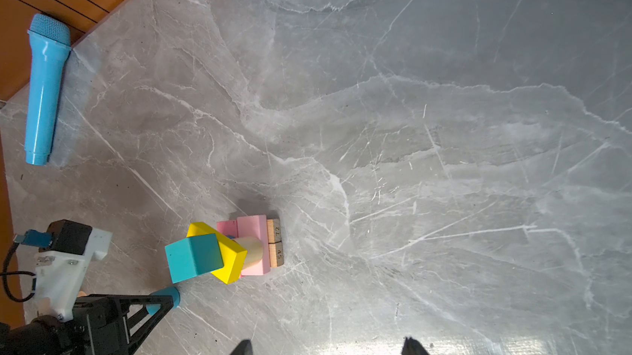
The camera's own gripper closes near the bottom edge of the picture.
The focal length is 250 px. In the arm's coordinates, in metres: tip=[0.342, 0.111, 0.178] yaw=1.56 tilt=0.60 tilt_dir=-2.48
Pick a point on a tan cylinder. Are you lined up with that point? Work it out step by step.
Tan cylinder: at (250, 242)
Where the gripper would land if lowered vertically: (391, 262)
Error right in the picture ≈ -0.131 m
Error up in the picture ≈ 0.018 m
Picture right, in the arm's axes = (cos(yaw), sin(yaw)) = (cos(1.56), sin(1.56)) = (0.011, 1.000)
Picture up, in the arm's axes = (-sin(yaw), cos(yaw)) = (-1.000, 0.011)
Move = error right × picture right + error up × picture up = -0.131 × (0.011, 1.000) + 0.018 × (-1.000, 0.011) = (-0.019, -0.131) m
New position = tip + move = (0.342, 0.111) + (-0.019, -0.131) = (0.323, -0.020) m
Distance to move = √((-0.019)² + (-0.131)²) = 0.132 m
Lined up (within 0.02 m)? 0.132 ≥ 0.02, so no
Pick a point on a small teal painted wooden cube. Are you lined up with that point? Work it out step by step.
Small teal painted wooden cube: at (192, 254)
Where the gripper would land if lowered vertically: (391, 262)
Error right in the picture ≈ -0.140 m
Error up in the picture ≈ 0.015 m
Picture right, in the arm's axes = (cos(yaw), sin(yaw)) = (cos(1.56), sin(1.56)) = (0.011, 1.000)
Picture up, in the arm's axes = (-sin(yaw), cos(yaw)) = (-1.000, 0.011)
Move = error right × picture right + error up × picture up = -0.140 × (0.011, 1.000) + 0.015 × (-1.000, 0.011) = (-0.017, -0.140) m
New position = tip + move = (0.342, 0.111) + (-0.017, -0.140) = (0.325, -0.029) m
Distance to move = √((-0.017)² + (-0.140)²) = 0.141 m
Lined up (within 0.02 m)? 0.141 ≥ 0.02, so no
